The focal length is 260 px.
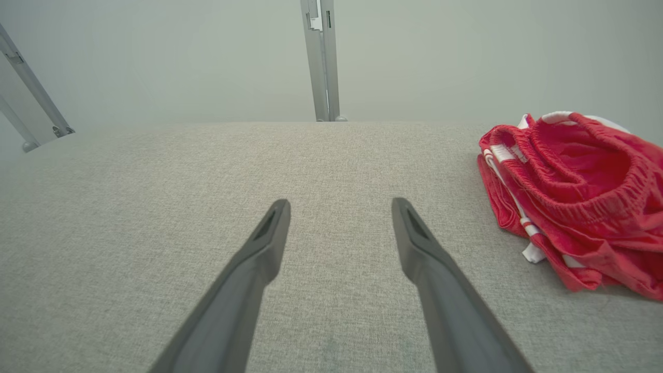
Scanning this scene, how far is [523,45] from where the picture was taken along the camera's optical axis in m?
0.508

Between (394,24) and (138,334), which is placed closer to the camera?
(138,334)

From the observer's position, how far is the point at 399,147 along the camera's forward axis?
1.087 ft

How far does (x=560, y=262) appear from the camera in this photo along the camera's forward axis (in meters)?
0.174

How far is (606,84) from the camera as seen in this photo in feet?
1.671

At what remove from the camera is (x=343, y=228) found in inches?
9.13

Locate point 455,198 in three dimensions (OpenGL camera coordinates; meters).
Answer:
(0.122, -0.011, -0.253)

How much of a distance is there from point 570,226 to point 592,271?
0.103ft

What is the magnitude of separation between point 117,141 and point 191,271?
1.136ft

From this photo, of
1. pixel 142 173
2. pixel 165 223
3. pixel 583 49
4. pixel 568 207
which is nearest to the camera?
pixel 568 207

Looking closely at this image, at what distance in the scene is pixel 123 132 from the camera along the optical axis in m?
0.440

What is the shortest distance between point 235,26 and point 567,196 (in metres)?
0.673

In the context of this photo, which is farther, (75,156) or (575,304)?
(75,156)

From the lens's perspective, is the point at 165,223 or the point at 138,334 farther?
the point at 165,223

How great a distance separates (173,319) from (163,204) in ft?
0.464

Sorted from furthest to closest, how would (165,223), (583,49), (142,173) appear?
(583,49) → (142,173) → (165,223)

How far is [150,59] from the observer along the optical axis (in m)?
0.648

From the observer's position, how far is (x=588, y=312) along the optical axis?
0.167 m

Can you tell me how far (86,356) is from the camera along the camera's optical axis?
0.167 meters

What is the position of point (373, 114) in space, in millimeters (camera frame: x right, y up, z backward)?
(109, 190, -670)

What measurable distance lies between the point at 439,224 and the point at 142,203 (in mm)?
315

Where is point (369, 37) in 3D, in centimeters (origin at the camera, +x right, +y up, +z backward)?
(8.2, 33.3, -56.0)

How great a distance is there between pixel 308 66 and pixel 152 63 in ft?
1.383
